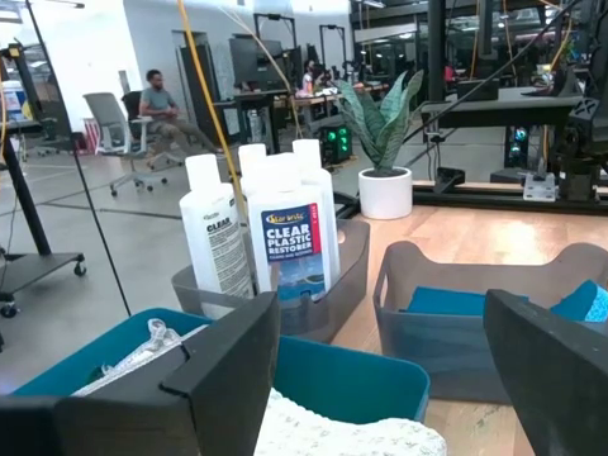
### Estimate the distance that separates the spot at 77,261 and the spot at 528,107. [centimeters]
~277.8 centimeters.

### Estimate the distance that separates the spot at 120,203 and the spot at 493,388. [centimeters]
~456.8 centimeters.

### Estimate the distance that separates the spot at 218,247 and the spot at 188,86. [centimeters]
~576.5 centimeters.

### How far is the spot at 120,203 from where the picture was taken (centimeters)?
~438.4 centimeters.

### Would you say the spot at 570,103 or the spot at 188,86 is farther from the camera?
The spot at 188,86.

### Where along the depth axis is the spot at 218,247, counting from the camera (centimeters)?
~37.8 centimeters.

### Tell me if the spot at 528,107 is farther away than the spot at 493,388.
Yes.

